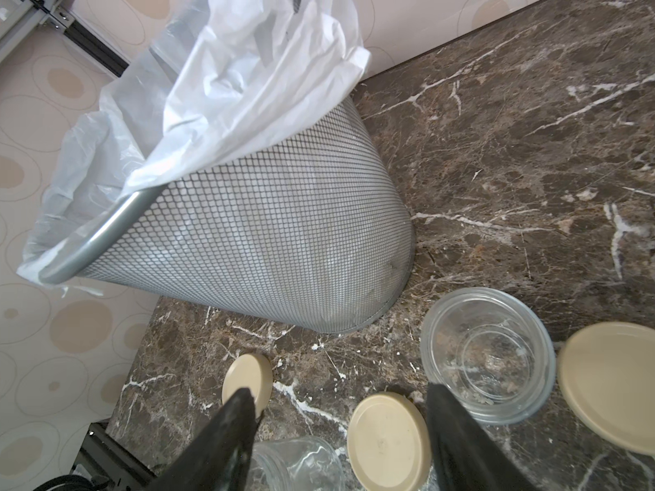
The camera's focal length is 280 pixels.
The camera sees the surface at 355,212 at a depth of 23.3 cm.
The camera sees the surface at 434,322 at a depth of 20.4 cm.
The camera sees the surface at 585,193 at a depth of 26.1 cm.
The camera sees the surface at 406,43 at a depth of 51.7 cm.
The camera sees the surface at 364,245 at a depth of 25.2 cm.
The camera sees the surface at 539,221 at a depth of 27.6 cm.
